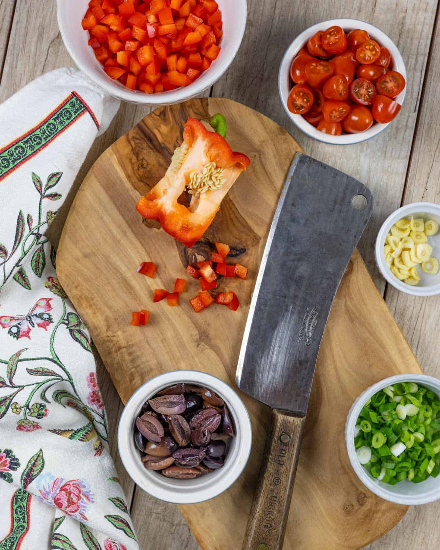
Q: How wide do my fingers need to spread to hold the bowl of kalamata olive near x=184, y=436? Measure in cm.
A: about 9.2 centimetres
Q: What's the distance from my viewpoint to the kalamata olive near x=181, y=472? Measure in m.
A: about 0.512 metres
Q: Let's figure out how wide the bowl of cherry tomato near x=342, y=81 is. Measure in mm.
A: about 92 millimetres
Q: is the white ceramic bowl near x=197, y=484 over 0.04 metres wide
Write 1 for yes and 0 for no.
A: 1
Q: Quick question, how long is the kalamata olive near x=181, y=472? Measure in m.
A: about 0.028 metres
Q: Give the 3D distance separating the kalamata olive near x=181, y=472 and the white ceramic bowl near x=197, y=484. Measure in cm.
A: about 1.3 centimetres
